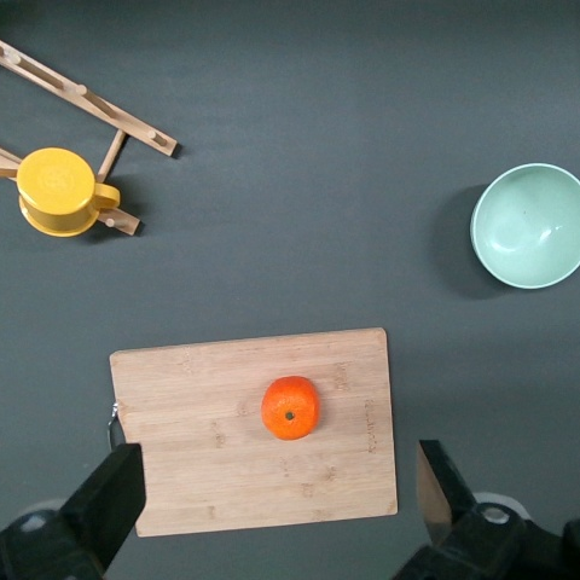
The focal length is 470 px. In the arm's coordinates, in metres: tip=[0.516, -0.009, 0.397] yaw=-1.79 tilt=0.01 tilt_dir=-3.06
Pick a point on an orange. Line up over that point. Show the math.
Orange: pixel (290, 407)
Going straight down, the gripper lands at: (302, 313)
Gap right in the image ≈ -0.015 m
Gap up in the image ≈ -0.095 m
Image right, in the arm's axes = (cos(yaw), sin(yaw)) = (cos(-1.79), sin(-1.79)) = (-0.217, -0.976)
Image up, in the arm's axes = (-sin(yaw), cos(yaw)) = (0.976, -0.217)
Move = gap right × image right + gap up × image up = -0.015 × (-0.217, -0.976) + (-0.095) × (0.976, -0.217) = (-0.089, 0.035) m
Goal = tip + move = (0.516, -0.009) + (-0.089, 0.035) = (0.427, 0.026) m
Length of the move = √((-0.089)² + 0.035²) = 0.096 m
Lined up before moving (within 0.02 m)? 0.096 ≥ 0.02, so no
